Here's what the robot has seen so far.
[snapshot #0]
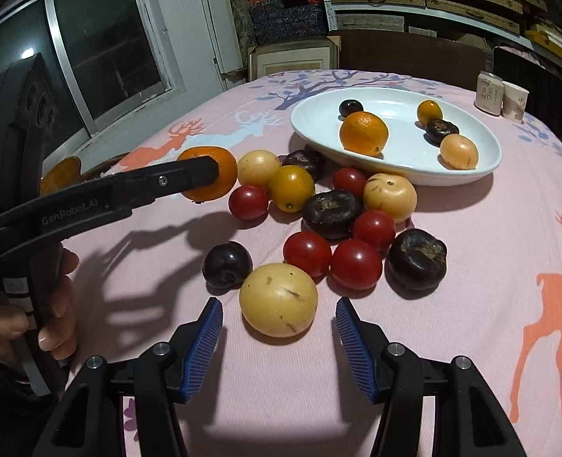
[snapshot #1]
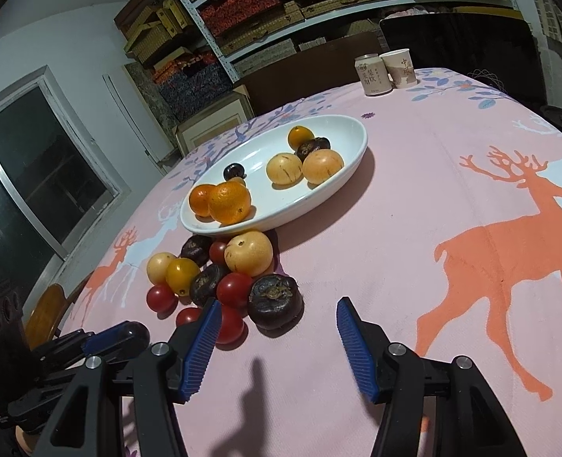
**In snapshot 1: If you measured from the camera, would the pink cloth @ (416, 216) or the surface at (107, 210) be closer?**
pink cloth @ (416, 216)

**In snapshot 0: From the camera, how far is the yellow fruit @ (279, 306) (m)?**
0.112

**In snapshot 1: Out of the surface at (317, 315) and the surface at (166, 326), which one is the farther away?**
surface at (166, 326)

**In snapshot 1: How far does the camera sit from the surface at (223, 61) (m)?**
1.223

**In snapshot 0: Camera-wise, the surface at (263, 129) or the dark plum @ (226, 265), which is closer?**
dark plum @ (226, 265)

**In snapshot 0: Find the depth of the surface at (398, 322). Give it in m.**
0.120

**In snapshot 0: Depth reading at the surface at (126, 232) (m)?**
0.223

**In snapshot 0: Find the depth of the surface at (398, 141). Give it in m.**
0.247

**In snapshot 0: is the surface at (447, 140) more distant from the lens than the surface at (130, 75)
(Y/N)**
N

